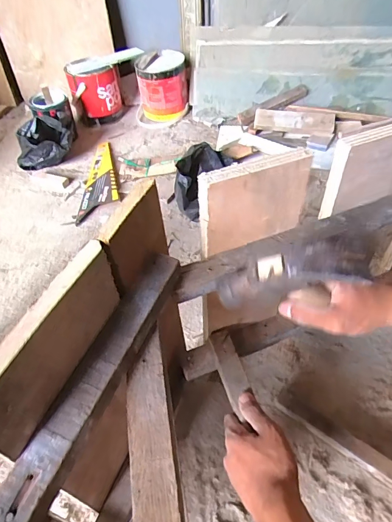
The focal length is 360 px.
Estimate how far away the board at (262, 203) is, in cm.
35.5
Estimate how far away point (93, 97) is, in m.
1.076
